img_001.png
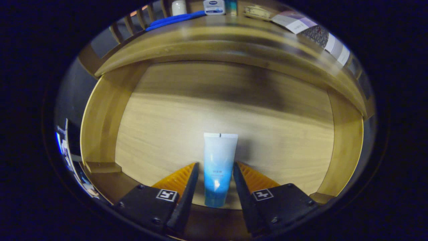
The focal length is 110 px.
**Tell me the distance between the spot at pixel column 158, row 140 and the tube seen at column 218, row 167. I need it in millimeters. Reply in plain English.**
Somewhere around 109 mm.

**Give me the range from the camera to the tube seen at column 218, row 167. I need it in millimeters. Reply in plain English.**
About 117 mm from the camera.

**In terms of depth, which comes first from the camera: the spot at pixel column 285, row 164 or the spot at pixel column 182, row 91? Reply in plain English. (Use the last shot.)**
The spot at pixel column 285, row 164 is closer to the camera.

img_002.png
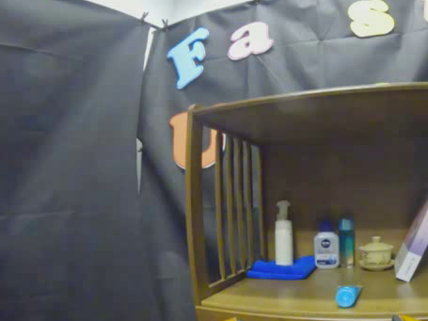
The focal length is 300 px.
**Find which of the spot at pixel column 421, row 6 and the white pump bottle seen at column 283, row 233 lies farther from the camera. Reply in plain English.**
It's the spot at pixel column 421, row 6.

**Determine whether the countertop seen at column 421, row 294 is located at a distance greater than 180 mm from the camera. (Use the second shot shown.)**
yes

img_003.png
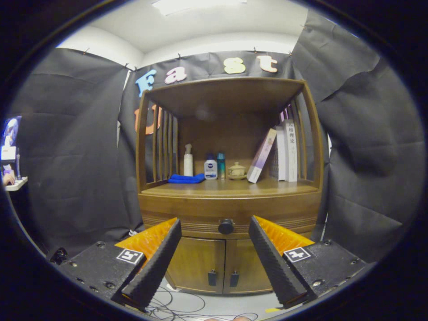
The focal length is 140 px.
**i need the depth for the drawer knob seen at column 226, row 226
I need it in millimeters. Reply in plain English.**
Approximately 296 mm.

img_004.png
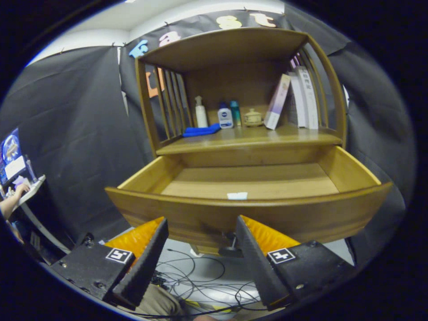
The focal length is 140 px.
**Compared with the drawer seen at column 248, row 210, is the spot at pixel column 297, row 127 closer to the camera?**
no

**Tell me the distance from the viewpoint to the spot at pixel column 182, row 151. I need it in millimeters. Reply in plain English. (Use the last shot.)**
Roughly 382 mm.

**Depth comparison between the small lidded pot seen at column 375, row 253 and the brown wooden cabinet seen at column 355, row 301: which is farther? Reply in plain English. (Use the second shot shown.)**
The small lidded pot is farther.

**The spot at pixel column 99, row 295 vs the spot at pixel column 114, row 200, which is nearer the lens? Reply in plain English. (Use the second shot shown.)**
Pretty sure it's the spot at pixel column 99, row 295.

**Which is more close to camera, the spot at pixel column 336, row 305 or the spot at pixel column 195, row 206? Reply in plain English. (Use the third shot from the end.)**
The nearer one is the spot at pixel column 336, row 305.

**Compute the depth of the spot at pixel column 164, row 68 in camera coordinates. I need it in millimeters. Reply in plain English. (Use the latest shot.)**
It's about 445 mm away.

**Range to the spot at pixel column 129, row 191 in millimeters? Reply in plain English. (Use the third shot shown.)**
Somewhere near 1108 mm.

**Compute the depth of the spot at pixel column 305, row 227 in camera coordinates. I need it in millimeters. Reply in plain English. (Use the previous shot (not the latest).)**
The camera is 298 mm from the spot at pixel column 305, row 227.

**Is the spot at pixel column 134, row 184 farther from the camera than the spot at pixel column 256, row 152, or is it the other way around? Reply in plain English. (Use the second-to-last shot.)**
The spot at pixel column 134, row 184 is farther.

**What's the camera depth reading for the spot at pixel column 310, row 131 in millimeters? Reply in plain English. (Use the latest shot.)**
Around 366 mm.

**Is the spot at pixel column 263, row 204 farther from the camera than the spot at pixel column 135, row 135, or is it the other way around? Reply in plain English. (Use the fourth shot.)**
Probably the spot at pixel column 135, row 135.

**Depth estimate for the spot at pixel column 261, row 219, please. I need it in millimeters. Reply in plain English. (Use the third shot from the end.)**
About 766 mm from the camera.

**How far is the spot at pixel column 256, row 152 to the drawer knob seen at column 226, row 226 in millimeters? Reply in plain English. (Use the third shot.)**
I'd say 444 mm.

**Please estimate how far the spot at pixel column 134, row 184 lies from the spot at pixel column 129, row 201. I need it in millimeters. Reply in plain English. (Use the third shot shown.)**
It comes to 196 mm.

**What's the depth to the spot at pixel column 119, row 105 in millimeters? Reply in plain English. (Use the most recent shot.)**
Roughly 979 mm.

